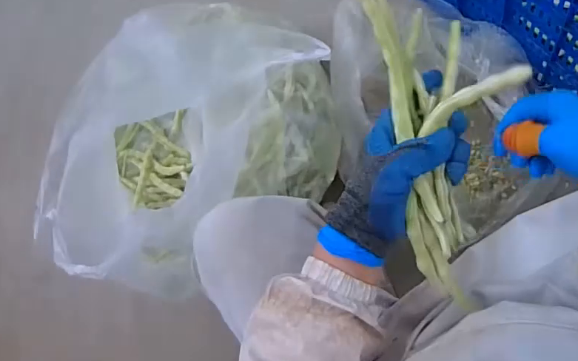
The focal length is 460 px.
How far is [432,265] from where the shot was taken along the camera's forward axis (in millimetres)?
401

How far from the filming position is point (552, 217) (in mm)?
559

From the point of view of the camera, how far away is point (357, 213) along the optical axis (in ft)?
1.210

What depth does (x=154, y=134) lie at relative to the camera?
0.812 metres

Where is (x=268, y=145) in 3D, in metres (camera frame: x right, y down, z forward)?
(-0.031, -0.051, 0.682)

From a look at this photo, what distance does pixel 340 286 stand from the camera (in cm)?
37.1

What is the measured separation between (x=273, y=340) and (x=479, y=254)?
15.02 inches

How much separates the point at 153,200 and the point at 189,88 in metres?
0.227

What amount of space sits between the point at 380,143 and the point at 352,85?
368 mm

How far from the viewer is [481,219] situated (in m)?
0.760

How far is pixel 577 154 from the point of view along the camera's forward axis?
0.917 ft

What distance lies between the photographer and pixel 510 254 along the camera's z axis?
23.52 inches

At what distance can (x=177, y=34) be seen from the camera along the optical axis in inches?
26.75

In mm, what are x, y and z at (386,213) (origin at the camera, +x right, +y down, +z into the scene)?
(78, 27, 366)

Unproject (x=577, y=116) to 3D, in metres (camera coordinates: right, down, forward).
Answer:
(0.211, -0.043, 0.285)
